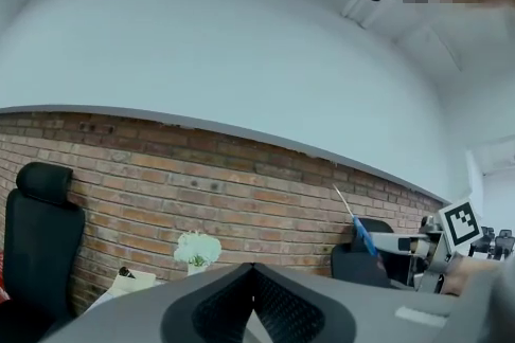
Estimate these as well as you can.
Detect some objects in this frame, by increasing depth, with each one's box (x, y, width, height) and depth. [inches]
- blue screwdriver: [334, 184, 44, 72]; 9.3 in
- white flower bouquet: [174, 232, 47, 43]; 16.2 in
- black office chair: [331, 218, 78, 70]; 26.7 in

